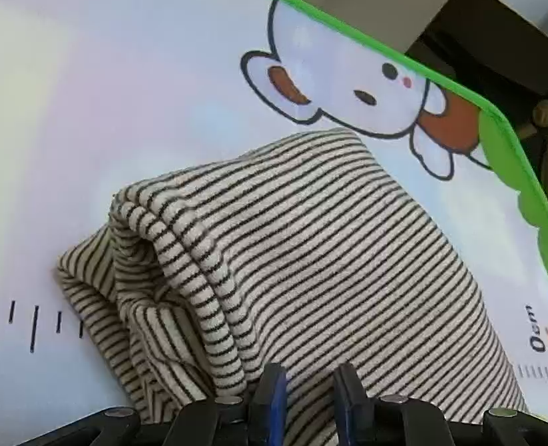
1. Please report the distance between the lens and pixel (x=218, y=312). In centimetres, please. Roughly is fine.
13
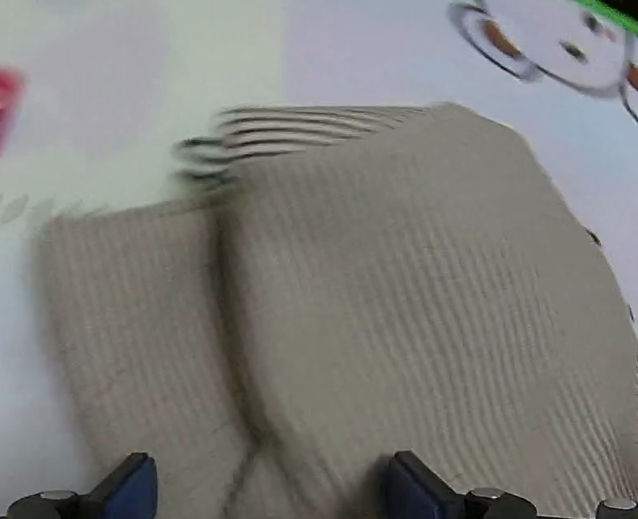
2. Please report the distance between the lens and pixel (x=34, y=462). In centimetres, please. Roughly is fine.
16
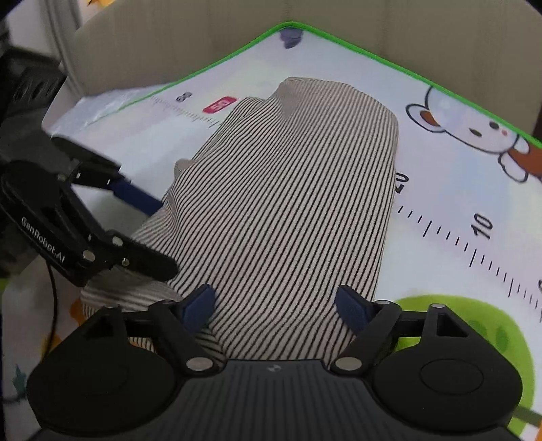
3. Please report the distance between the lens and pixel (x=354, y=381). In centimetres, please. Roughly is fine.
5
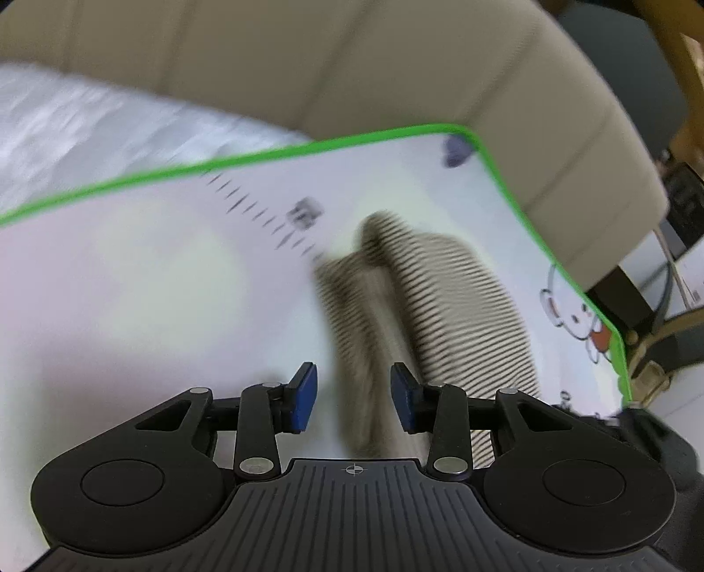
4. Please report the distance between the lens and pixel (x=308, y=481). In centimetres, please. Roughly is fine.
6
